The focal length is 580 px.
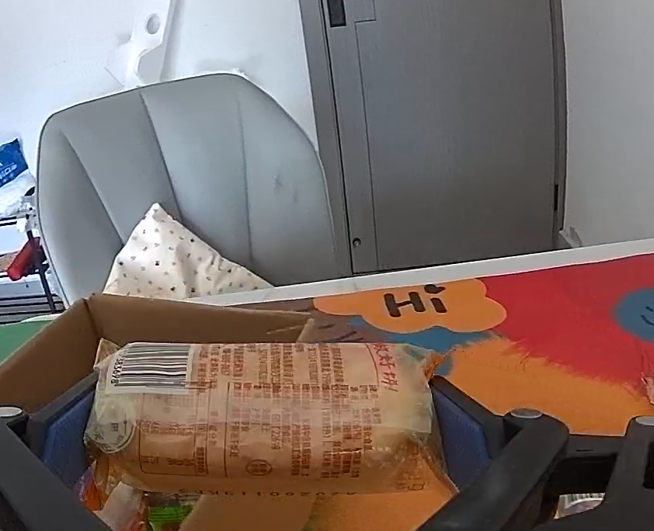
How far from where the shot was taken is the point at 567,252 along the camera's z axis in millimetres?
539

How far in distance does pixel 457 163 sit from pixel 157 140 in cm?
125.9

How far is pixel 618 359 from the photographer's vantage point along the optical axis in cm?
38.2

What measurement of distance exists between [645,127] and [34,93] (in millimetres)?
1903

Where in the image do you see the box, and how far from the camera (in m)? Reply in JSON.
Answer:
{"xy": [171, 318], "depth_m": 0.316}

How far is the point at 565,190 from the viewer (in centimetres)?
195.1

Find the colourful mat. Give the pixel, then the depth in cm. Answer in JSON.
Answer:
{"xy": [598, 353], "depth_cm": 39.1}

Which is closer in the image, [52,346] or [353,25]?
[52,346]

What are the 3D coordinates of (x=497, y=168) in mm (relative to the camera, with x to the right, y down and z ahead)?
(591, -329, 1925)

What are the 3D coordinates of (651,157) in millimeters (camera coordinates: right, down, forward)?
(844, -265, 1316)

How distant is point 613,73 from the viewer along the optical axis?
143.3 centimetres

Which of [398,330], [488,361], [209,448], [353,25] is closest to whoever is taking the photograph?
[209,448]

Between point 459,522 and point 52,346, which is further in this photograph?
point 52,346

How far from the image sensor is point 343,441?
4.35 inches

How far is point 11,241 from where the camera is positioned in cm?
190.8

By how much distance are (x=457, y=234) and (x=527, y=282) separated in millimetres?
1559

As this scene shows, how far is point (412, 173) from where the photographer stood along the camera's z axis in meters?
1.926

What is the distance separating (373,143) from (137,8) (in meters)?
0.875

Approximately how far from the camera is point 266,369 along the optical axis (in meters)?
0.119
